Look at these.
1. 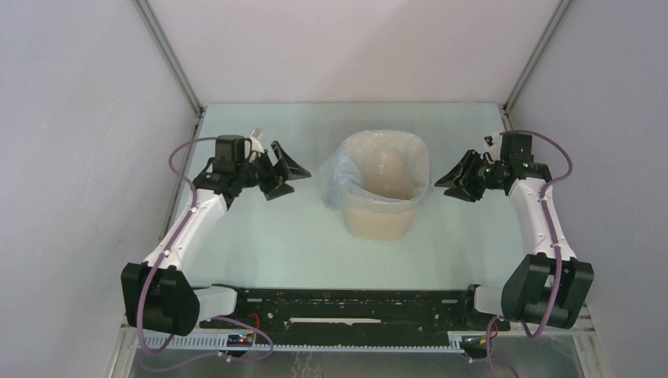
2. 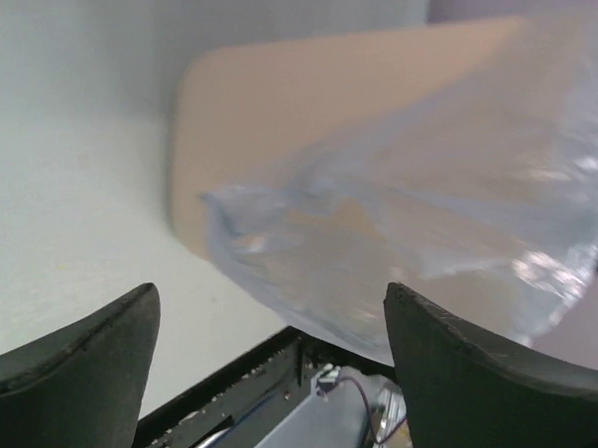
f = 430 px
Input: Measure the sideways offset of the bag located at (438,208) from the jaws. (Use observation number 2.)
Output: Right 7.1cm.
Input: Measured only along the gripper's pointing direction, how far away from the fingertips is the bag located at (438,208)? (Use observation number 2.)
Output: 4.4cm.
